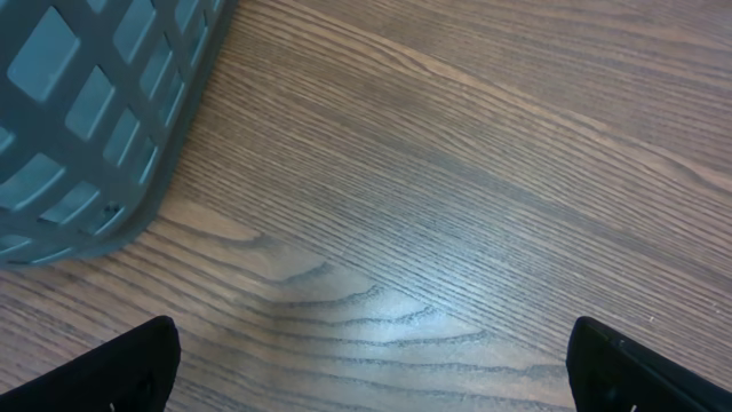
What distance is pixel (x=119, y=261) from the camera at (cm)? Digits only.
19.7
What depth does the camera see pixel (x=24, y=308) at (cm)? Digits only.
18.5
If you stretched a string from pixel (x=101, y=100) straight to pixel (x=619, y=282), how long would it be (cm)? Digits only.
26.8
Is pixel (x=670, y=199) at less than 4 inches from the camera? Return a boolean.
False
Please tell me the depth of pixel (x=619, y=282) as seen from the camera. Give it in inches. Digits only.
8.6
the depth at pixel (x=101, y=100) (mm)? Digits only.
122
